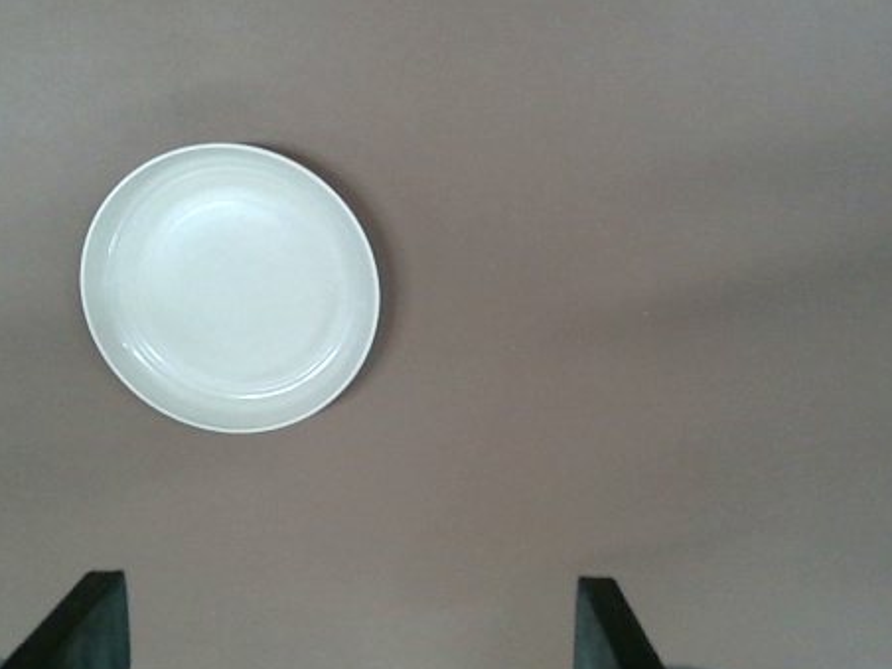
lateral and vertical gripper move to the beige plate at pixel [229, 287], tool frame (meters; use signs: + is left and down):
+0.108, -0.037
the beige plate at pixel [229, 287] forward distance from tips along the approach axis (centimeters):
36.6
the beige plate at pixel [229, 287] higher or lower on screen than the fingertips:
higher
